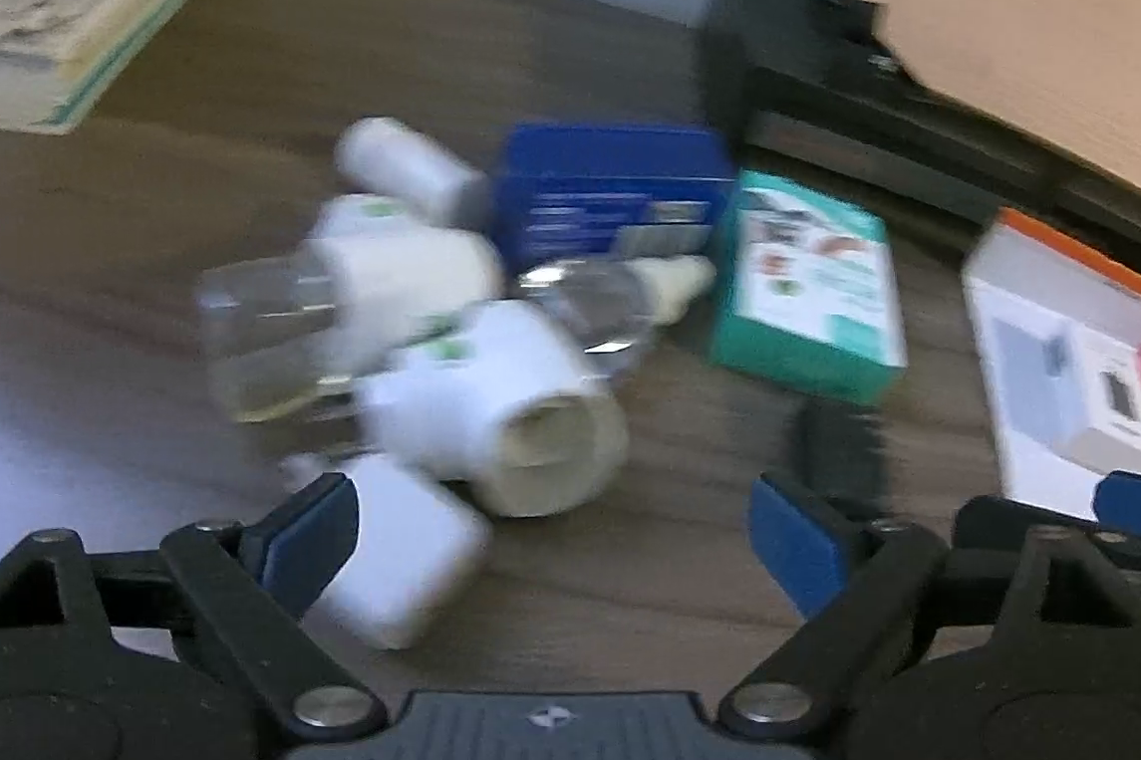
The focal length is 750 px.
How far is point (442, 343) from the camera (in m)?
0.22
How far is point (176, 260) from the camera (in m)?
0.27
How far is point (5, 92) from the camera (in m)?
0.28
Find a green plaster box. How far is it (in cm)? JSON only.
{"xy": [810, 315], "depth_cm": 27.6}
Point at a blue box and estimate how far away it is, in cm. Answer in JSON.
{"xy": [578, 189], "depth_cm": 26.3}
